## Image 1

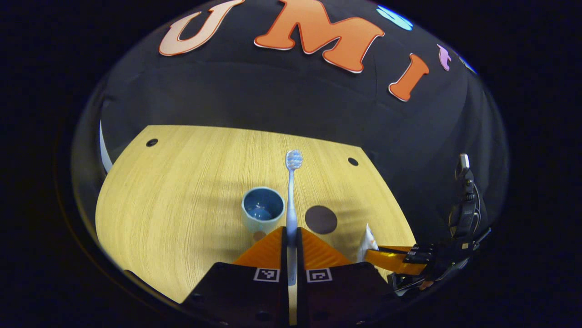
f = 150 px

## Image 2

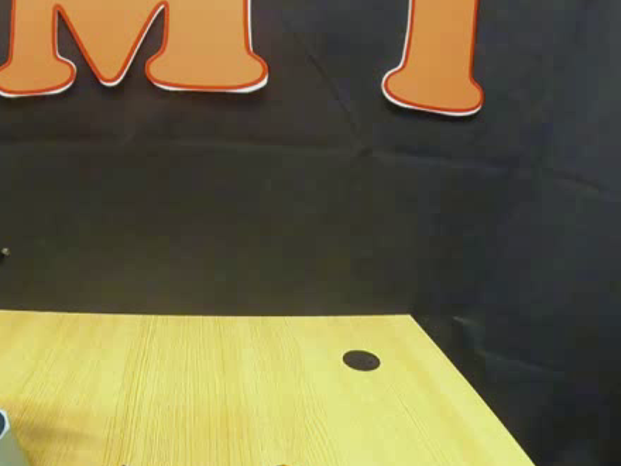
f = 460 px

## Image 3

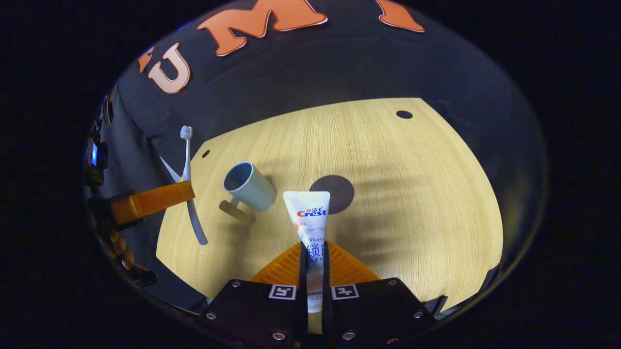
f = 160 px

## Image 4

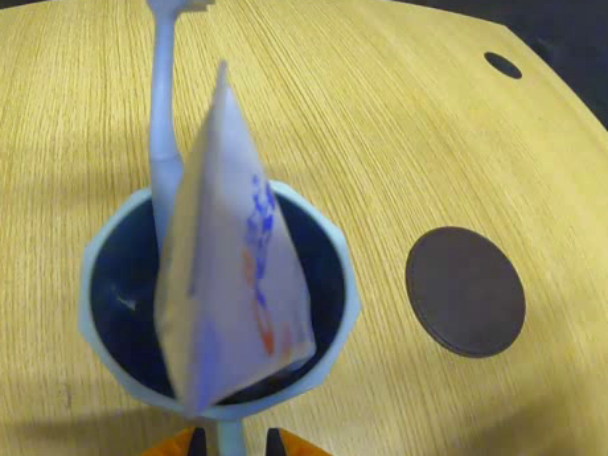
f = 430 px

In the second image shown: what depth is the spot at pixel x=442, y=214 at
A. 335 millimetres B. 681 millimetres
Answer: B. 681 millimetres
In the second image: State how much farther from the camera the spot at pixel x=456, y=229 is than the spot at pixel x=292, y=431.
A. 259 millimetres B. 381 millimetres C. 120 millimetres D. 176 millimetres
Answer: A. 259 millimetres
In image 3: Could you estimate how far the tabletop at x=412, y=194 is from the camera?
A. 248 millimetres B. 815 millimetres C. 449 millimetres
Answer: A. 248 millimetres
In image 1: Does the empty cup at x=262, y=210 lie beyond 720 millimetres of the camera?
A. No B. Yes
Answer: A. No
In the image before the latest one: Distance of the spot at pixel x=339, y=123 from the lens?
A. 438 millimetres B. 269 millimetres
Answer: A. 438 millimetres
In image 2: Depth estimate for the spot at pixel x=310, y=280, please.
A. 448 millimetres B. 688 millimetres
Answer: B. 688 millimetres
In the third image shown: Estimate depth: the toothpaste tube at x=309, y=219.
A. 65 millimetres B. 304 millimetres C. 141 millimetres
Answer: C. 141 millimetres
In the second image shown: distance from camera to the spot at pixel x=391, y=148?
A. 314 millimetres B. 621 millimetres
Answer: B. 621 millimetres
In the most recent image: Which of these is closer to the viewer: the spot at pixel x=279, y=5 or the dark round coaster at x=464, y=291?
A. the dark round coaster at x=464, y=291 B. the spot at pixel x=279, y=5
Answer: A. the dark round coaster at x=464, y=291
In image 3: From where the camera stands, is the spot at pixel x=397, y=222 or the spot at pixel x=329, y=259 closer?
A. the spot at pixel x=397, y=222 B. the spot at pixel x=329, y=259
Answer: B. the spot at pixel x=329, y=259
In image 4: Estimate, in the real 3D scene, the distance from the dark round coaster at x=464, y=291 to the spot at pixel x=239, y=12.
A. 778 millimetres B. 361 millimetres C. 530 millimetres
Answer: B. 361 millimetres
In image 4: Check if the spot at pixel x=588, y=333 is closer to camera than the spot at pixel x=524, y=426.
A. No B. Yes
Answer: A. No
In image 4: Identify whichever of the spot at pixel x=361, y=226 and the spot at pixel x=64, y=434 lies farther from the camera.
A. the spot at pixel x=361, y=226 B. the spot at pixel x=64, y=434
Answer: A. the spot at pixel x=361, y=226
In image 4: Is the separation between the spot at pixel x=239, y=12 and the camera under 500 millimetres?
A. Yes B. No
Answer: A. Yes
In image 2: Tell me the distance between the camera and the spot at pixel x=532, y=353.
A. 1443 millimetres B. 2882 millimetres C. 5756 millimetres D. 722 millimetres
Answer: D. 722 millimetres
